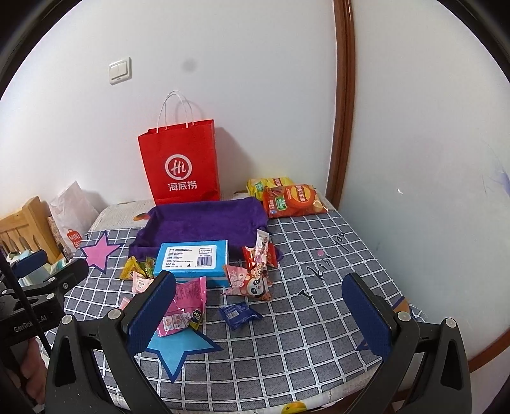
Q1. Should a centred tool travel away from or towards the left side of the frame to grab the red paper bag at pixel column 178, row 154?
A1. Towards.

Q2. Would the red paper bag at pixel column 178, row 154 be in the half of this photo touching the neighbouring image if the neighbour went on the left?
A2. Yes.

